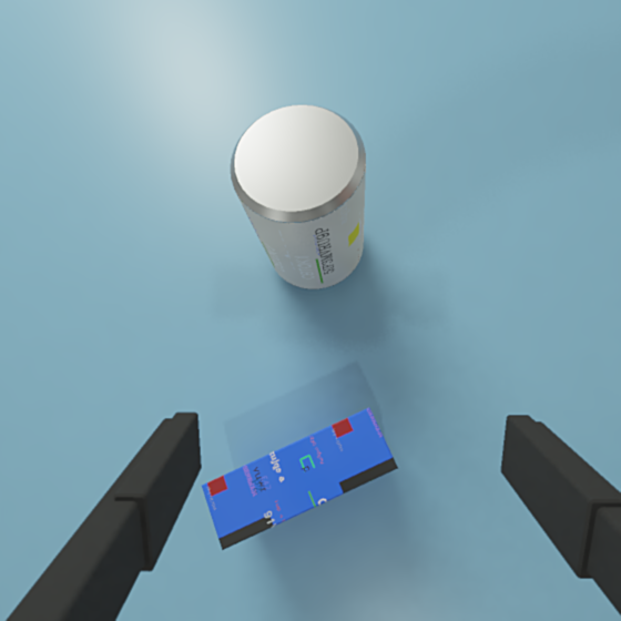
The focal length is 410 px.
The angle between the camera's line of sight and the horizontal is 72°.
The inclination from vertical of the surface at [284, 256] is 0°.
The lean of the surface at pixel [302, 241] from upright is 0°.
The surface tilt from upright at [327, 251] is 0°.
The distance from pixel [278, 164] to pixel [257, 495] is 6.8 inches.
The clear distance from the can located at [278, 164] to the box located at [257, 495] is 3.7 inches.
